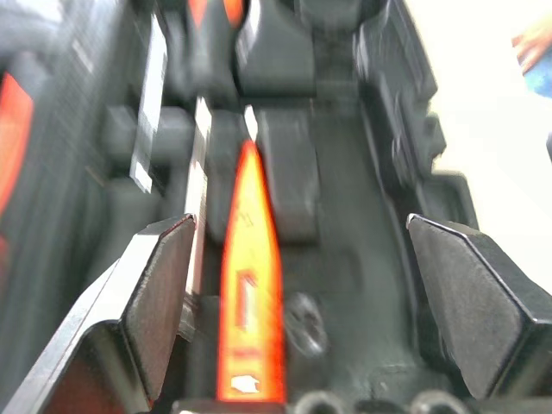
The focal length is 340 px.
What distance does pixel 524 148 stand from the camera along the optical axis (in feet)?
0.57

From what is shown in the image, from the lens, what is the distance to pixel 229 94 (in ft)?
0.51

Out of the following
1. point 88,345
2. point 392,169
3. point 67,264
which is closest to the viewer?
point 88,345

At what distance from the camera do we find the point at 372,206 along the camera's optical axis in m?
0.15

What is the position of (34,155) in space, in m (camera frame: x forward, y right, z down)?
(0.133, -0.095, -0.021)

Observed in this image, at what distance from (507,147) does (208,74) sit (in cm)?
15.4

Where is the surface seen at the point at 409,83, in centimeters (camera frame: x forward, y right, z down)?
(15.2, 6.0, -5.6)

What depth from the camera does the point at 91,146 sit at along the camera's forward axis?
136 millimetres

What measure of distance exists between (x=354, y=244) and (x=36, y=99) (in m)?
0.15

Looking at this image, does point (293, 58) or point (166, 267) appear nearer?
point (166, 267)

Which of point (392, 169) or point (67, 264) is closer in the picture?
point (67, 264)

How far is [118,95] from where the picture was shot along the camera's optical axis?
0.497ft

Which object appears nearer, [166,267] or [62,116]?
[166,267]

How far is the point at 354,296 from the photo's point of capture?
130 mm

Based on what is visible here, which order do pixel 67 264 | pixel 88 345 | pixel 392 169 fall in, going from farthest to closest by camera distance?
pixel 392 169
pixel 67 264
pixel 88 345

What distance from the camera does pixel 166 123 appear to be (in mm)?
146

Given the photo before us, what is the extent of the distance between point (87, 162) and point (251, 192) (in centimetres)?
6.7

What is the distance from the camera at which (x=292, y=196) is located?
5.17 inches

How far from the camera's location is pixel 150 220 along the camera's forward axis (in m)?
0.13

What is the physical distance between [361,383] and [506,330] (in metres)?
0.07

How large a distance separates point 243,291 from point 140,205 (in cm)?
5.5

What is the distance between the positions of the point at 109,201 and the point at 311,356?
9.3cm

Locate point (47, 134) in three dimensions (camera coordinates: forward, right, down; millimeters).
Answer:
(137, -93, -30)
